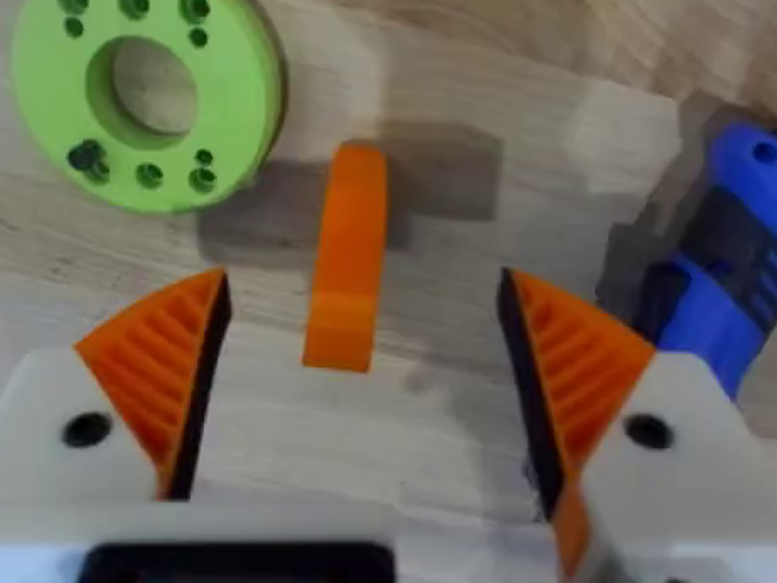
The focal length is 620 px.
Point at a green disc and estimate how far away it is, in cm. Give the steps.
Location: (152, 171)
Endpoints: (17, 94), (280, 94)
Apparent size = 280 - 17 = 263 px
Real size ≈ 8.9 cm
Depth = focal length × real size / apparent size = 620 × 8.9 / 263 = 21.0 cm
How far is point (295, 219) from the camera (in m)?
0.250
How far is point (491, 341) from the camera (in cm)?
27.6
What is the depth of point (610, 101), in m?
0.226
